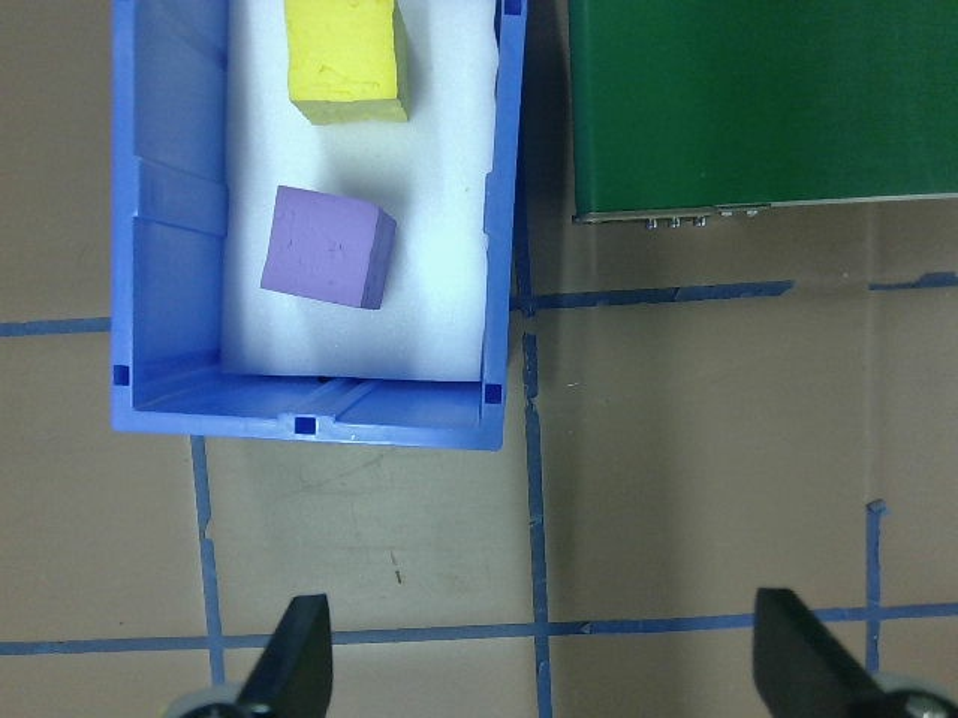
Determine whether the purple block @ (331, 243) is narrower than 1 inch. (yes/no)
Answer: No.
